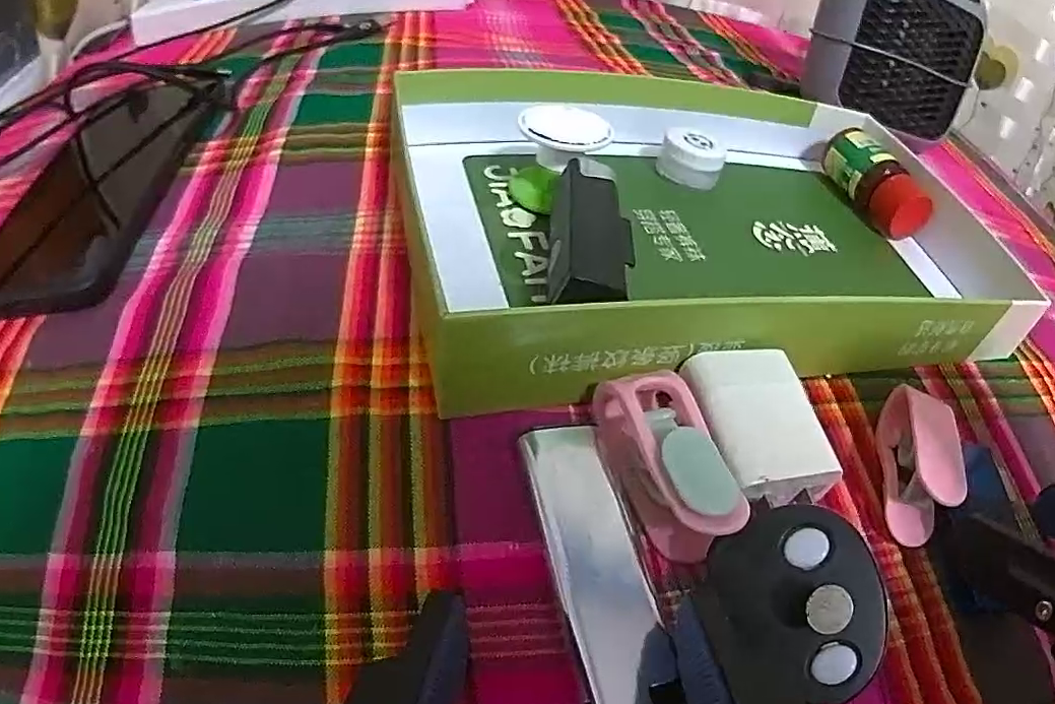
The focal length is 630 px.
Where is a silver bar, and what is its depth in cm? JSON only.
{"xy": [615, 627], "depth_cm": 12.5}
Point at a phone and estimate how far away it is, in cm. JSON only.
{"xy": [57, 256], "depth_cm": 15.9}
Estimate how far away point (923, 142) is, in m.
0.334
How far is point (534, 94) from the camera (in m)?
0.228
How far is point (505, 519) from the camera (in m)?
0.143
